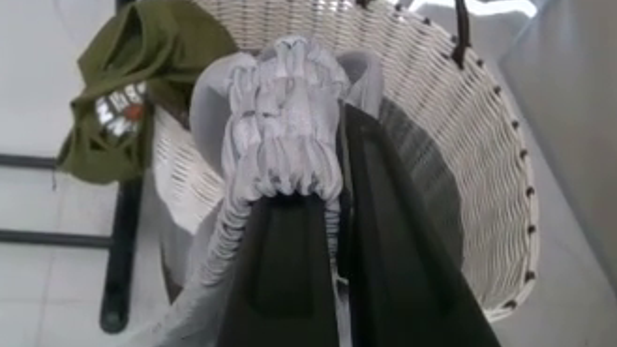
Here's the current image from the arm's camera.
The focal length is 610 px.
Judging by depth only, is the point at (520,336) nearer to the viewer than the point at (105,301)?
Nope
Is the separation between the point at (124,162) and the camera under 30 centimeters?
Nope
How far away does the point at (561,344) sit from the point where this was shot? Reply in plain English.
I'd estimate 104.6 centimeters.
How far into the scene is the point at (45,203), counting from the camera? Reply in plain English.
Roughly 98.4 centimeters.
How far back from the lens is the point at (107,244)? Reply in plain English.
95.8 centimeters.
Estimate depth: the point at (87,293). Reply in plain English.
Roughly 90.6 centimeters from the viewpoint.
